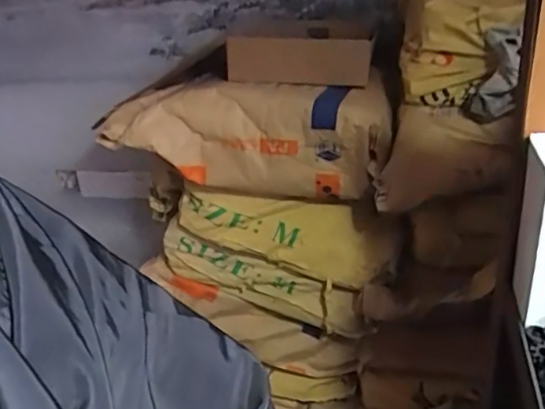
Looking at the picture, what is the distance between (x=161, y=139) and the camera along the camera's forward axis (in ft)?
3.406

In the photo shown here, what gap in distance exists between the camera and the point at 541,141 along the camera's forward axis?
1.616ft

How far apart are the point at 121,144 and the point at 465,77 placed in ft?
2.033

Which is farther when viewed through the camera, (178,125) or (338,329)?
(338,329)

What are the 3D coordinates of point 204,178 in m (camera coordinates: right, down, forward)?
(-0.131, -0.049, 1.066)

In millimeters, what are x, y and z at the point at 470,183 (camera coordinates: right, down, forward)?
(331, -35, 956)

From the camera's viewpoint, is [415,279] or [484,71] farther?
[415,279]

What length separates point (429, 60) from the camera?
3.143 ft

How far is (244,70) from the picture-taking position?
110.6 centimetres

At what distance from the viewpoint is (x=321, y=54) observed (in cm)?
105.3

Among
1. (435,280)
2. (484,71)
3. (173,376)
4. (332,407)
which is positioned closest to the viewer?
(173,376)

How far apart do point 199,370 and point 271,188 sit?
80.2cm

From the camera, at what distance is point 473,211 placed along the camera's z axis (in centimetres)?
98.1

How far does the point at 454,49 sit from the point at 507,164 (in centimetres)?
20.3

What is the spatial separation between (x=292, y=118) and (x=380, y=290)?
0.343 metres

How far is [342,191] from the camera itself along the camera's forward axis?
1.027 meters

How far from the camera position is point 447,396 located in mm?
1165

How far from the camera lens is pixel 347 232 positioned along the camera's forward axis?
3.529 ft

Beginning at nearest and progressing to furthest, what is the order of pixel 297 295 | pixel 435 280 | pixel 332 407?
1. pixel 435 280
2. pixel 297 295
3. pixel 332 407

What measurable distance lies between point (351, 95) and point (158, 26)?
0.759 metres

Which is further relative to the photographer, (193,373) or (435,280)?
(435,280)

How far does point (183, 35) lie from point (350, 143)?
75.7 cm

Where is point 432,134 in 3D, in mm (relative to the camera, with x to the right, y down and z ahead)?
(278, -121, 989)
